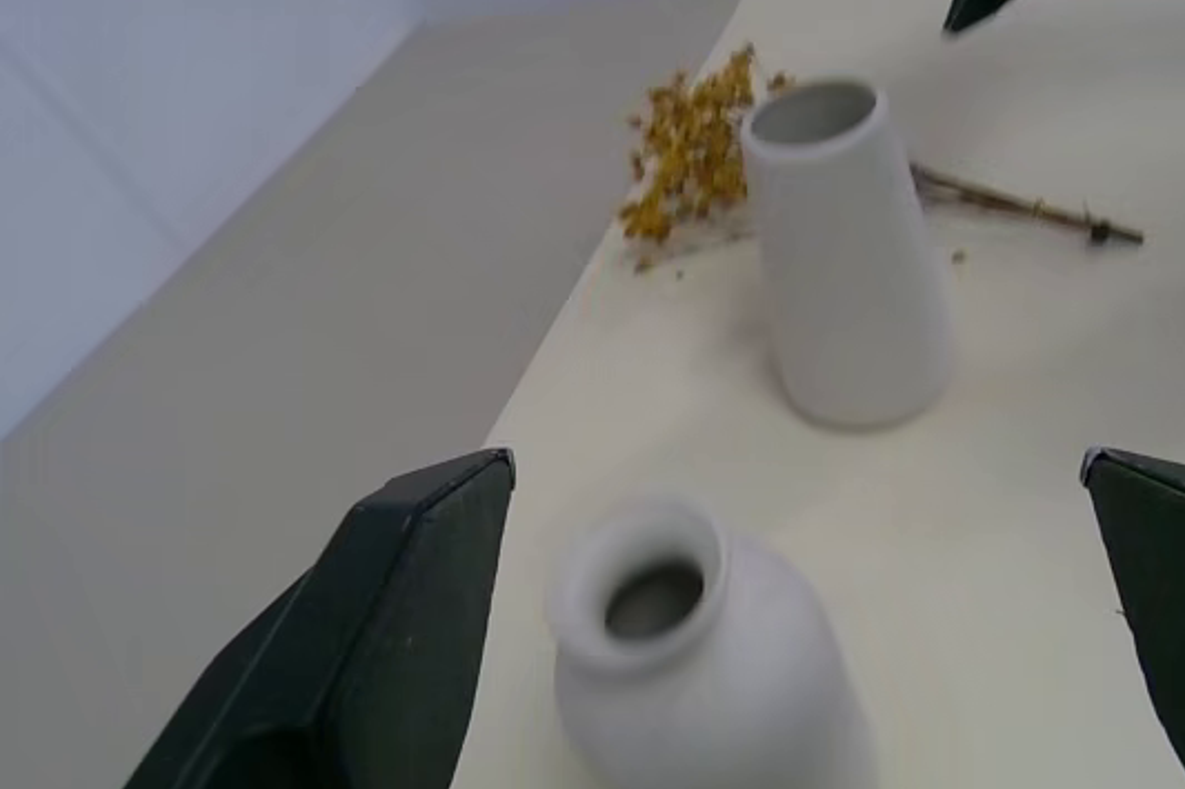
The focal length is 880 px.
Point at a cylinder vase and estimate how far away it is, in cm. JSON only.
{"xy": [848, 252], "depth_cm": 32.7}
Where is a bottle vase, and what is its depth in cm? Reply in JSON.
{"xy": [701, 696], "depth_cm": 19.6}
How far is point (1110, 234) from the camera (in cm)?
40.3
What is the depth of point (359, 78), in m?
0.801
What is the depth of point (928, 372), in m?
0.369
